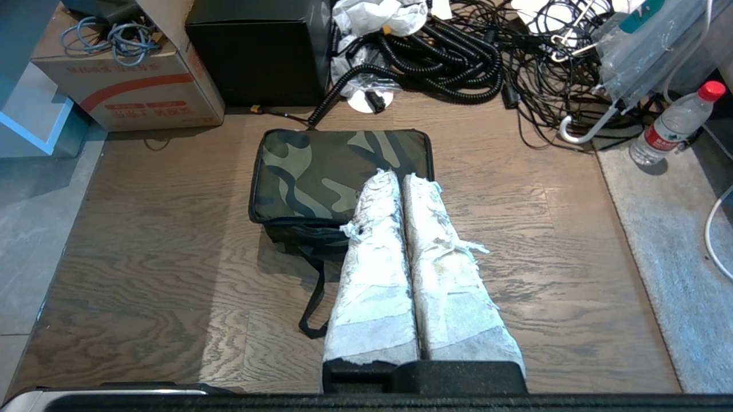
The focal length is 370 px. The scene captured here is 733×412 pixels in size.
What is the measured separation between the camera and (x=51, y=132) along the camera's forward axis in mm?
798

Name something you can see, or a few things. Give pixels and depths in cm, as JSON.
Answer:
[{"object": "bag", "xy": [320, 174], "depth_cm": 63.7}]

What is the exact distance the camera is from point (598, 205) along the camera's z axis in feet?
2.558

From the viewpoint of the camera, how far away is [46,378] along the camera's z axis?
2.247 ft

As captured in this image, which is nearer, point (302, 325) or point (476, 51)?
point (302, 325)

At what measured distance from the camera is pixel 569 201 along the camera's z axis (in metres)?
0.787

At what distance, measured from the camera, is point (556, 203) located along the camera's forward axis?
0.786 meters

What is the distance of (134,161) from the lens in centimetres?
90.0

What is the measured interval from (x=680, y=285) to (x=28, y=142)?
131.8 centimetres

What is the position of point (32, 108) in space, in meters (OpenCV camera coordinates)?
(-0.763, -0.231, 0.832)

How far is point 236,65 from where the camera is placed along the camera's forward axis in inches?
32.26

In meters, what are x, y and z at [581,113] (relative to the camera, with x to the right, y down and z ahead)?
(0.504, -0.228, 0.873)

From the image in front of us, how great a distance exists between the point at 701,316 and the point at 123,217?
119.4 centimetres

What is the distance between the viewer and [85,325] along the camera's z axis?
2.387ft

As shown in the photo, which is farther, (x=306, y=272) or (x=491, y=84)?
(x=491, y=84)

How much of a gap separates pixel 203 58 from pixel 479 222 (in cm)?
69.3

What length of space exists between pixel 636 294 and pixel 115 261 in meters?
1.055

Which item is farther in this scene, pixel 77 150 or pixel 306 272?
pixel 77 150
